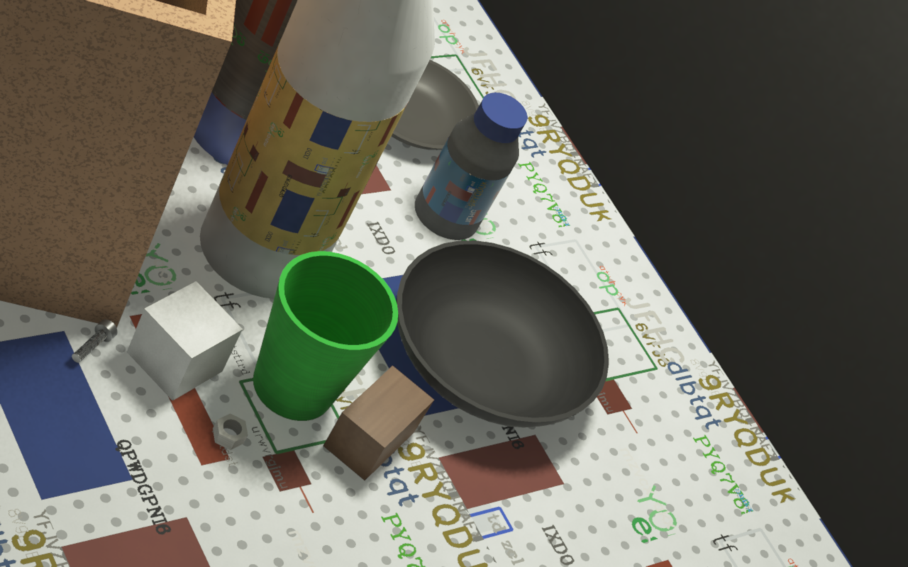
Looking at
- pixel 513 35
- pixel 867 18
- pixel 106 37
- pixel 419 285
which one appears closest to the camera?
pixel 106 37

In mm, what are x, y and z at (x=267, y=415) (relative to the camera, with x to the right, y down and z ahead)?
(-103, 73, 1025)

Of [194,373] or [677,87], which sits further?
[677,87]

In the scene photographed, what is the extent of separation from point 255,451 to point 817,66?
0.622 m

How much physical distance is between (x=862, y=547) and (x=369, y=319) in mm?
597

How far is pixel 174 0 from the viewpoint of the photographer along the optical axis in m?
1.025

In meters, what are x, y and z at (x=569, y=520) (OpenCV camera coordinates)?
(0.066, 0.135, 1.059)

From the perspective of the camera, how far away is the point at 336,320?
3.403ft

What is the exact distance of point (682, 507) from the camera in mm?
1098

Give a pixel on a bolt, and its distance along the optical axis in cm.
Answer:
[100,335], 100.7 cm

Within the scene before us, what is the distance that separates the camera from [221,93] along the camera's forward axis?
1.109m

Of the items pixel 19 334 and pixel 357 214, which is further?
pixel 357 214

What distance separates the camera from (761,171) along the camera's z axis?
4.877 ft

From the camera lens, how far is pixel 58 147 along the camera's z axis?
0.923 metres

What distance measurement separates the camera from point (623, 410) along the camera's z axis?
1.132 meters

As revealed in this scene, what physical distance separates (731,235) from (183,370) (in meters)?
0.658

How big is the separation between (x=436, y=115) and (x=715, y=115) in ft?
1.188

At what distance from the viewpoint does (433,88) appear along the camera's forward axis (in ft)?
4.100

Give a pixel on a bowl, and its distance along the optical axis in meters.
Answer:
[501,334], 1.129 meters
